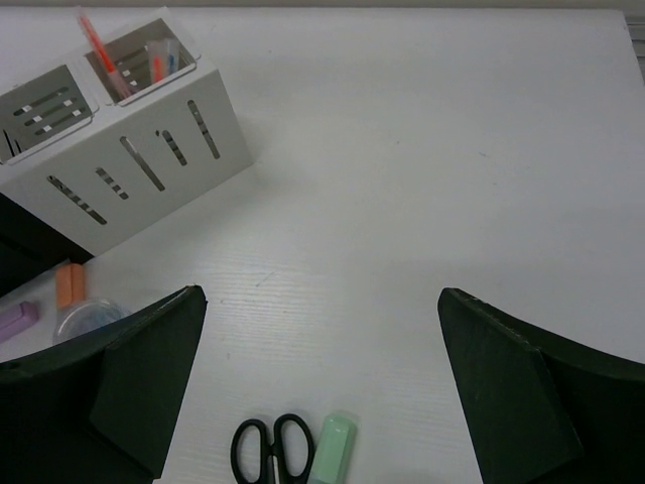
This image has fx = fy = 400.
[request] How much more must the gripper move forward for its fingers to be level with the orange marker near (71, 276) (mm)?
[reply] Approx. 134 millimetres.
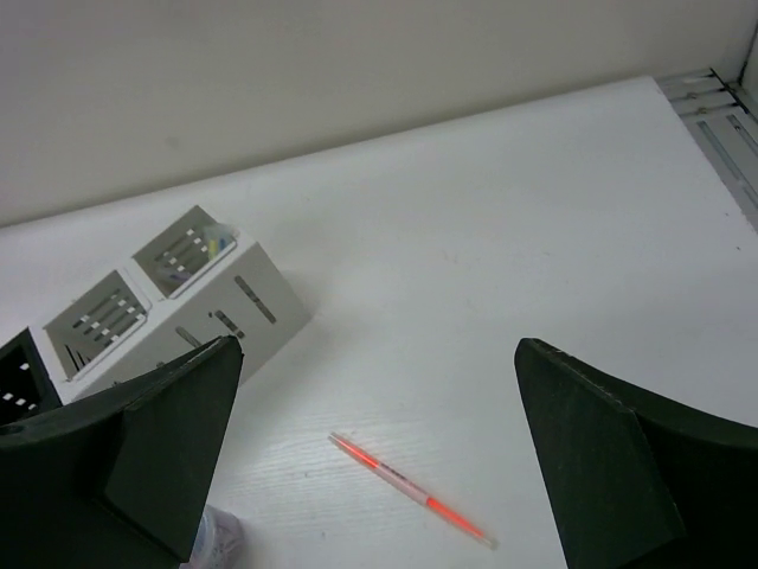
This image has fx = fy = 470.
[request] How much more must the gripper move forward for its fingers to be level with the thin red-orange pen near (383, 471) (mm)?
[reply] Approx. 49 millimetres.
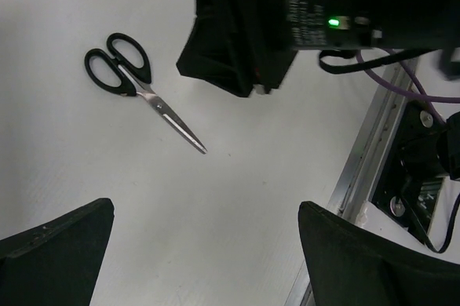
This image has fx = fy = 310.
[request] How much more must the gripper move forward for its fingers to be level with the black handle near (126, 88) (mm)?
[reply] Approx. 184 millimetres.
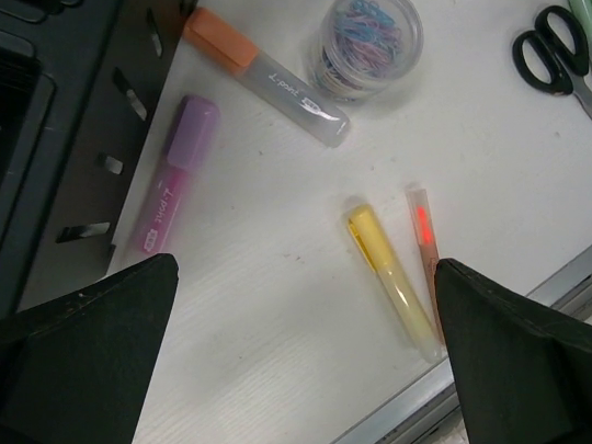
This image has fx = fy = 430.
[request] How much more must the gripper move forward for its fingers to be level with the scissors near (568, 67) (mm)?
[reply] Approx. 220 millimetres.
